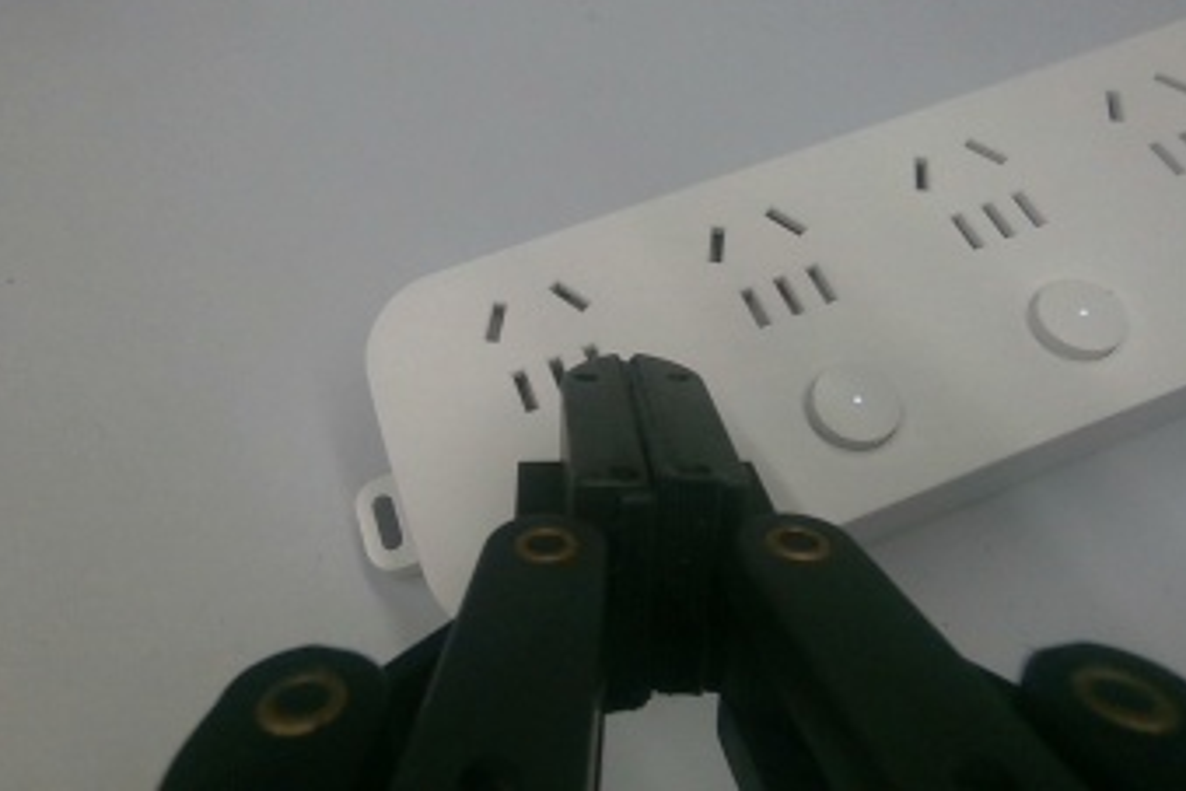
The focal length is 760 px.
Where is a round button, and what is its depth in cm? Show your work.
Location: (851, 404)
Edges: (821, 375), (885, 439)
Apparent size = sqrt((885 - 821)^2 + (439 - 375)^2) = 91 px
Actual size ≈ 1.4 cm
Depth = focal length * actual size / apparent size = 760 * 1.4 / 91 = 11.7 cm
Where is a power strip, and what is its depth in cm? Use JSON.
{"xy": [956, 292], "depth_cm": 13.1}
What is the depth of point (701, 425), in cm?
8.3
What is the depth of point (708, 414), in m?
0.085
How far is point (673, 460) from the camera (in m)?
0.077
